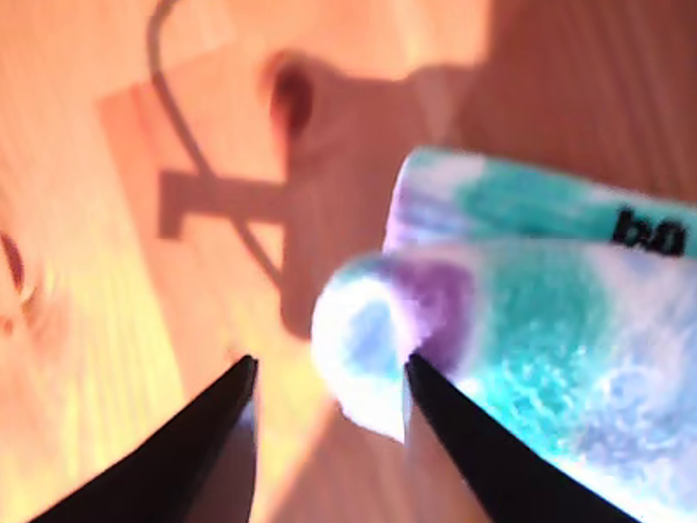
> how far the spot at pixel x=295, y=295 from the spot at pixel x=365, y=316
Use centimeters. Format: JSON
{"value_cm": 7.3}
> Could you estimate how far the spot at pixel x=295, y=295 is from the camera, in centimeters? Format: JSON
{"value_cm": 20.9}
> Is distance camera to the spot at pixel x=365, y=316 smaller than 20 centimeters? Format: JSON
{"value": true}
